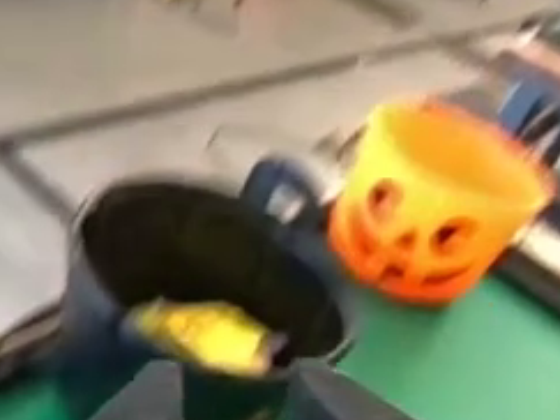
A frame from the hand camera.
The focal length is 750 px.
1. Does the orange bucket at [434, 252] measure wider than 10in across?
no
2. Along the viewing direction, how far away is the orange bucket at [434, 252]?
65.1cm
